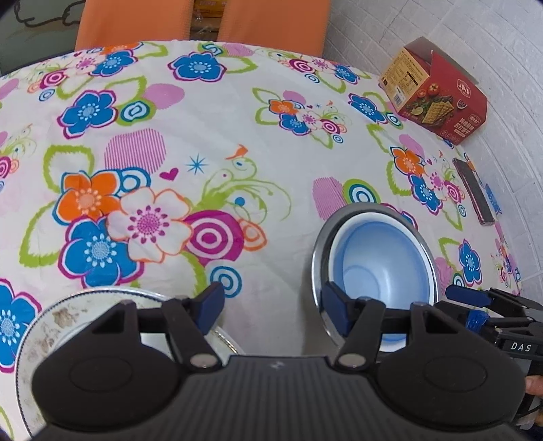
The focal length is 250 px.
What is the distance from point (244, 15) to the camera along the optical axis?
0.589m

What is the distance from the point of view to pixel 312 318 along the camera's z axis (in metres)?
0.202

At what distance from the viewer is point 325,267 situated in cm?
17.3

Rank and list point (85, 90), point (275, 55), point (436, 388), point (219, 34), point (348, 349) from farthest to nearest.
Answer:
1. point (219, 34)
2. point (275, 55)
3. point (85, 90)
4. point (348, 349)
5. point (436, 388)

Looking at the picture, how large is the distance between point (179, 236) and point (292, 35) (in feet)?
2.752

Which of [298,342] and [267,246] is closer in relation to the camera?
[298,342]

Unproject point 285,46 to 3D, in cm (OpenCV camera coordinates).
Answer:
(1.6, -61.9, 71.6)

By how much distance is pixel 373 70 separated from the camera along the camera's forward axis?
0.728 meters

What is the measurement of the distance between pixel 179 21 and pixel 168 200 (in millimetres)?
677

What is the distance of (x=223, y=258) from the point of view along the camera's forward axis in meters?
0.199

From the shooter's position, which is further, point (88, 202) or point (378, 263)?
point (378, 263)

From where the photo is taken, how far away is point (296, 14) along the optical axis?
63.4cm

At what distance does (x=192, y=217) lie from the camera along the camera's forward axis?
8.02 inches

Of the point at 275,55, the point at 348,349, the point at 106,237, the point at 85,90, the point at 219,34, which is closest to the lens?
the point at 348,349

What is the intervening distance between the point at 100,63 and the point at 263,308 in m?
0.391

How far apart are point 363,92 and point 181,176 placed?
38.1 centimetres

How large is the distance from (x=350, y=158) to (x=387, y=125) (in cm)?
15.6

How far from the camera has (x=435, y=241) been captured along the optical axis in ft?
1.001

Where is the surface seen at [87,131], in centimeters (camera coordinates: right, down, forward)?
(-20.4, -9.9, 19.5)

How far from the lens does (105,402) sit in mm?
37

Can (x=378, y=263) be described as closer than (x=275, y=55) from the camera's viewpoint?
Yes

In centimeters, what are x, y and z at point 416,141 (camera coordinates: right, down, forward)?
(25.7, -15.7, 40.8)

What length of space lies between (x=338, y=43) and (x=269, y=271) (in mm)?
1063
